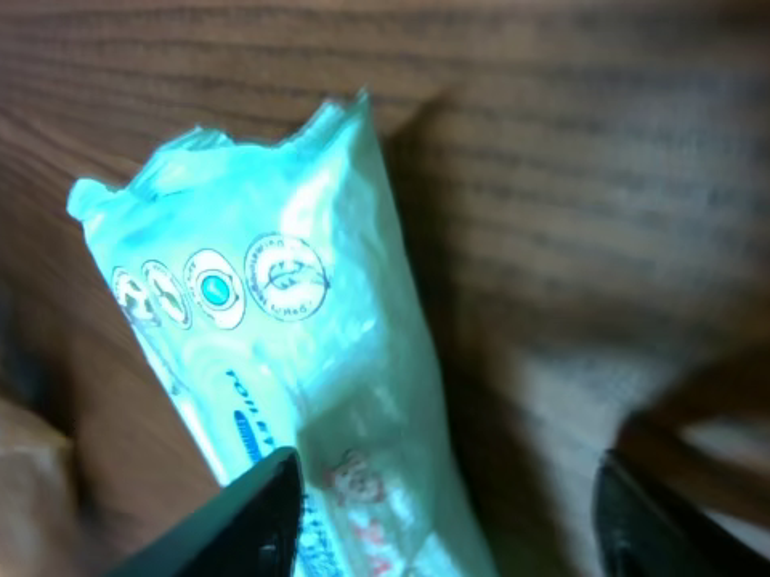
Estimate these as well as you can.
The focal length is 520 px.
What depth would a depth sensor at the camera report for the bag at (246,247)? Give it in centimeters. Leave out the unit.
8.1
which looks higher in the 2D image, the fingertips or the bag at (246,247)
the bag at (246,247)
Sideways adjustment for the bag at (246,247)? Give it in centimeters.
3.1 to the left
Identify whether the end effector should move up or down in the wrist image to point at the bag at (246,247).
up
